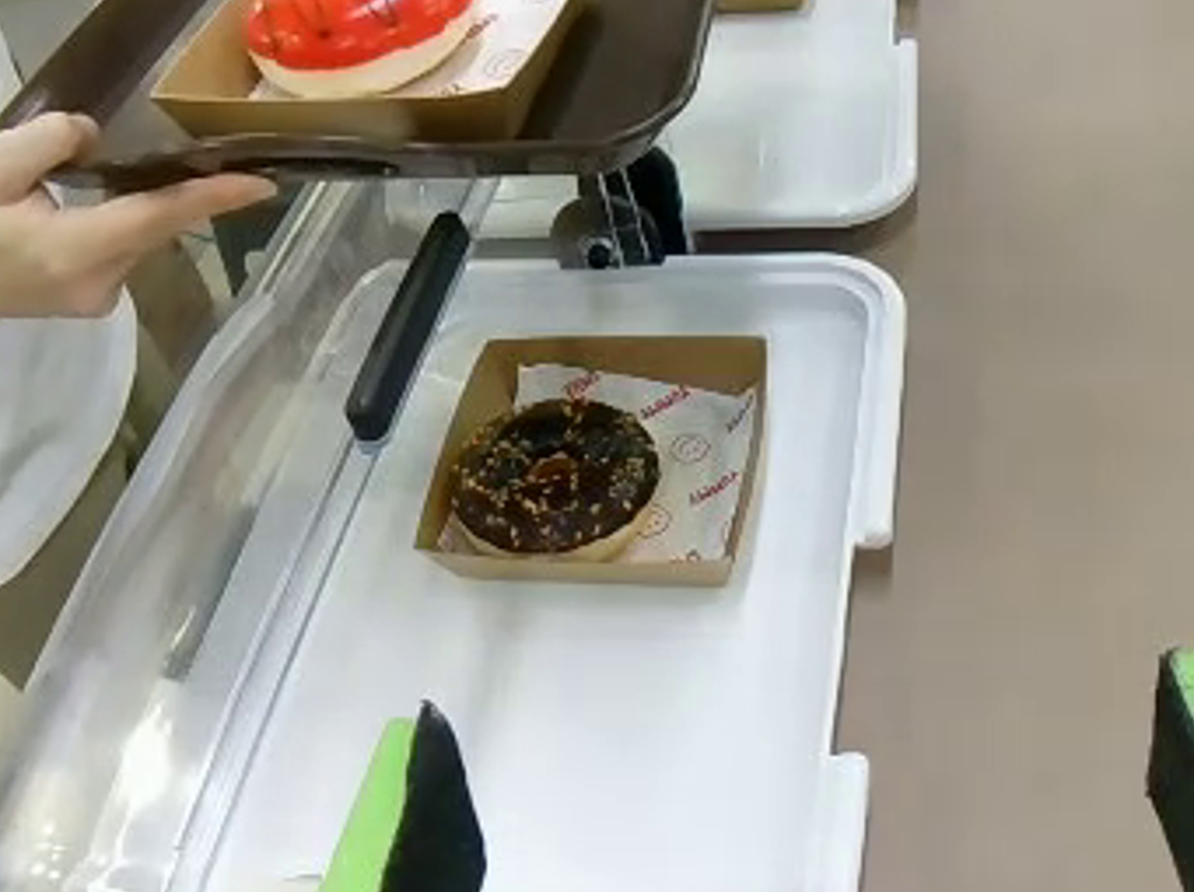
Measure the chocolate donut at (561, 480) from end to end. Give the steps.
Real size ≈ 9.1 cm
Opposite edges: (453, 479), (656, 479)
Size in the image = 656 − 453 = 203 px
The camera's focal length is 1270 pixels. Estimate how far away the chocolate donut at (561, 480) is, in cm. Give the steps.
Depth = focal length × real size ÷ size in the image = 1270 × 9.1 ÷ 203 = 56.9 cm
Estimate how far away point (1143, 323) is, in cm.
61.0
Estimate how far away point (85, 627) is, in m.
0.38
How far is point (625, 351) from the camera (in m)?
0.61
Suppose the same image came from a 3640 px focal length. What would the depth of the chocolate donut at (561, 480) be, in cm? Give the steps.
Depth = focal length × real size ÷ size in the image = 3640 × 9.1 ÷ 203 = 163.2 cm
